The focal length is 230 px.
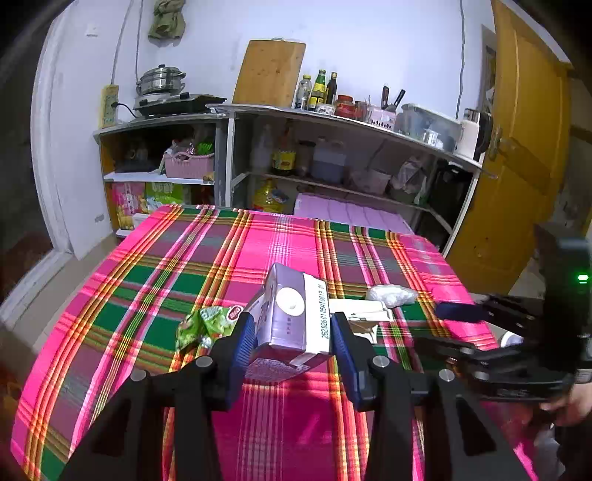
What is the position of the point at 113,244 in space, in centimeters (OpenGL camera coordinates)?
(-106.0, 8.7, -102.7)

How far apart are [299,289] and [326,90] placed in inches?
46.15

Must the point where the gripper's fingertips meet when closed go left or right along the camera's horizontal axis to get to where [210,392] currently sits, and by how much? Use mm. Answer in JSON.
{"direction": "left", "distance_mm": 28}

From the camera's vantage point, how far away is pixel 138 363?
157 mm

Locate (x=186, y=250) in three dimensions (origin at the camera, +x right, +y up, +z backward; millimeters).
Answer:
(-156, 12, -306)

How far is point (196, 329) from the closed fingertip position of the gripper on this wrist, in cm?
9.2

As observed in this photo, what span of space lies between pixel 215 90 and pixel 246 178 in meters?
0.581

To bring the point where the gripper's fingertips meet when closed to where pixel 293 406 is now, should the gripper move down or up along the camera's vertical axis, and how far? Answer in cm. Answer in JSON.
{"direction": "down", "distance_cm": 8.6}

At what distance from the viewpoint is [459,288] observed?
31.9cm

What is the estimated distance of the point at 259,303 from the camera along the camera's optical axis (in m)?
0.125

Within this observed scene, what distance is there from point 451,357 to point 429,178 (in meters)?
1.279

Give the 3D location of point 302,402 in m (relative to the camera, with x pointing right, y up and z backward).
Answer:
(0.007, -0.119, -0.162)

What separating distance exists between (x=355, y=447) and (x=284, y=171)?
1.116m

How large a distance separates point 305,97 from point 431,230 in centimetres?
98.4

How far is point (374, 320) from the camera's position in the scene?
20.1 cm

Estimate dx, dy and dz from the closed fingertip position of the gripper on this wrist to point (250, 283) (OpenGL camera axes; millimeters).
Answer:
(-52, 5, -142)

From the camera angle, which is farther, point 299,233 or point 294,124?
point 294,124

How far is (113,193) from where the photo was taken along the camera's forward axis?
35.37 inches

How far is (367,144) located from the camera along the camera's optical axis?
1.089 metres

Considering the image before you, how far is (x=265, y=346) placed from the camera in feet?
0.322

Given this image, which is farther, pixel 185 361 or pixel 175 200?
pixel 175 200

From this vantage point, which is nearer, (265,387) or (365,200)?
(265,387)

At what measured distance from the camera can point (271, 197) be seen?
1.167 metres

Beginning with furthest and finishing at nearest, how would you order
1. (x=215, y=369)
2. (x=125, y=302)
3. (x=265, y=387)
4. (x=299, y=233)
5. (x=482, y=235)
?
(x=482, y=235) → (x=299, y=233) → (x=125, y=302) → (x=265, y=387) → (x=215, y=369)

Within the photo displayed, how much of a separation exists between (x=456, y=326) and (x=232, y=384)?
30.8 centimetres

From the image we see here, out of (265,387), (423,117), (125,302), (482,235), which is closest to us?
(265,387)

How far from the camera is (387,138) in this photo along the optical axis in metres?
0.757
